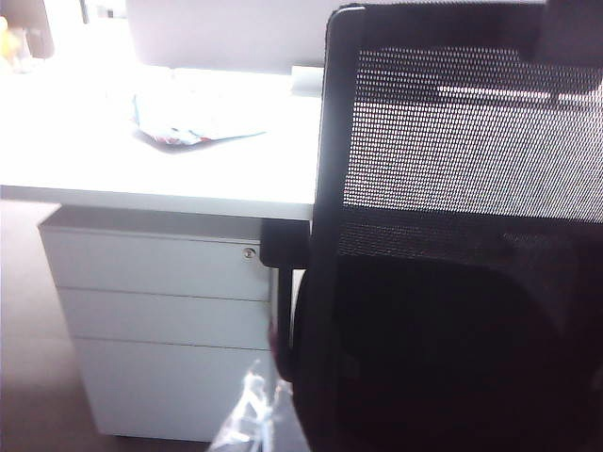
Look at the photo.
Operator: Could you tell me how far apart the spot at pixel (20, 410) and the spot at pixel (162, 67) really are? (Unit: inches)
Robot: approx. 39.9 inches
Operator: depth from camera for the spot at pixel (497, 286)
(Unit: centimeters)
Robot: approx. 54.1 centimeters
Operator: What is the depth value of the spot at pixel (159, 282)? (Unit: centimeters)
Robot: approx. 83.4 centimeters
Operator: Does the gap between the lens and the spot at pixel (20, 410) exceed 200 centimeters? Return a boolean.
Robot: false
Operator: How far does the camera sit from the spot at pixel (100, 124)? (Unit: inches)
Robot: approx. 30.5 inches
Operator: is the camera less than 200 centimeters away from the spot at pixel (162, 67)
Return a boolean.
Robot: true
